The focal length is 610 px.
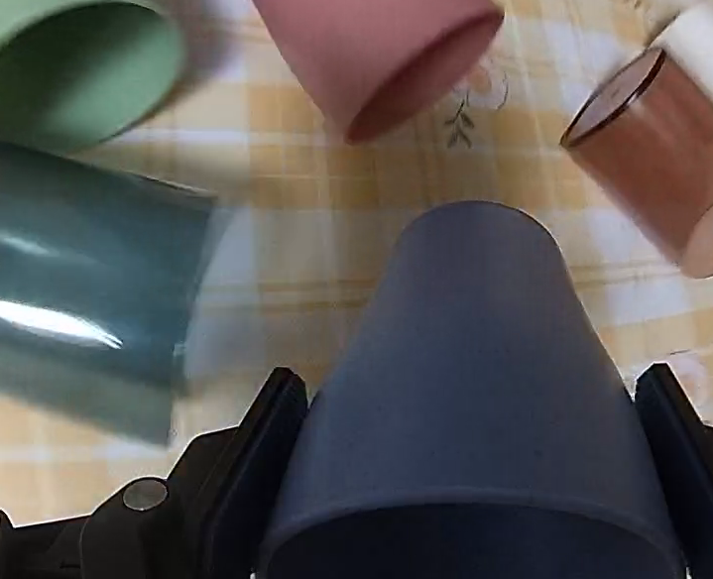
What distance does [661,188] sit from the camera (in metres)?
0.235

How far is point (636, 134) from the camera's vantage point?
0.222m

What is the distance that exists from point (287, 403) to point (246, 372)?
90 mm

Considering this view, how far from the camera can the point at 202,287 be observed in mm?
197

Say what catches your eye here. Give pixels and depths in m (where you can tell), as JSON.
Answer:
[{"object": "teal clear cup", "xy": [28, 272]}, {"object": "pink cup", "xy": [355, 4], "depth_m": 0.168}, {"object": "blue cup", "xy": [474, 450], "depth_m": 0.075}, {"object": "brown clear cup", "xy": [672, 173]}]

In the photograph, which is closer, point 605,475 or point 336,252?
point 605,475

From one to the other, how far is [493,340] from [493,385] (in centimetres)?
1.3

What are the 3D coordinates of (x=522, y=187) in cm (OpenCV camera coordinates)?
(7.0, -4.3, 25.1)

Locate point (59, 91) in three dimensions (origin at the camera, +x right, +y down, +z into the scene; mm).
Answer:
(-105, -63, 185)

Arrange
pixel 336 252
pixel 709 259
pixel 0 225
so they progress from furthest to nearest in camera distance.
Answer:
pixel 709 259
pixel 336 252
pixel 0 225

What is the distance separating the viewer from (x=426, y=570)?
0.401 ft

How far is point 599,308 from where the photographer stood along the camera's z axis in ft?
0.830

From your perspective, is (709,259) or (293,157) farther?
(709,259)

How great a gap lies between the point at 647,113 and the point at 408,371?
0.182 metres

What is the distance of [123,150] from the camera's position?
19.5 centimetres

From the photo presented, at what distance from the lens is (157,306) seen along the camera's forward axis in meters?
0.126

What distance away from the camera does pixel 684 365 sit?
0.265 meters
